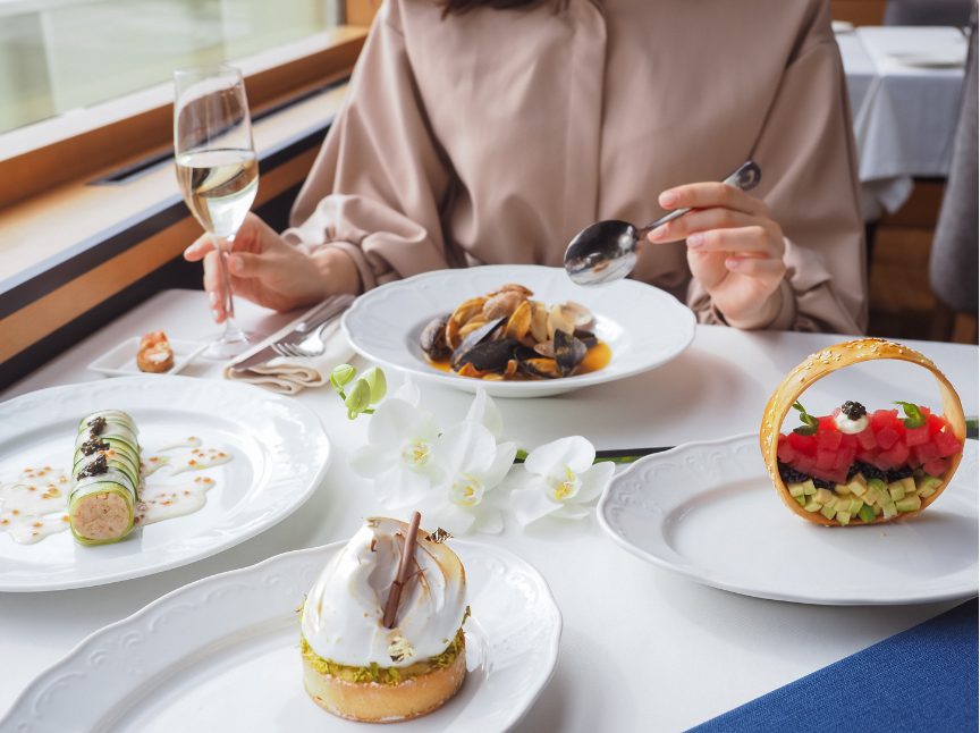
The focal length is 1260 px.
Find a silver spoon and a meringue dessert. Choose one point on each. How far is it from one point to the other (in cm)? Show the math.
Silver spoon: at (624, 237), depth: about 99.2 cm
Meringue dessert: at (374, 649), depth: about 63.2 cm
Offset in the image plane: about 29.2 cm
Depth offset = 99.2 - 63.2 = 36.0 cm
Straight-line distance = sqrt(offset in the image plane^2 + depth offset^2) = sqrt(29.2^2 + 36.0^2) = 46.4 cm
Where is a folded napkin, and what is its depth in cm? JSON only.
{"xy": [295, 365], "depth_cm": 93.3}
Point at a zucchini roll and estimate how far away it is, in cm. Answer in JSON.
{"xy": [104, 478], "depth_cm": 75.4}
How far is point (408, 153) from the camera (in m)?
1.239
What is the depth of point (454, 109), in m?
1.233
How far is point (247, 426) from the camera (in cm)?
86.2
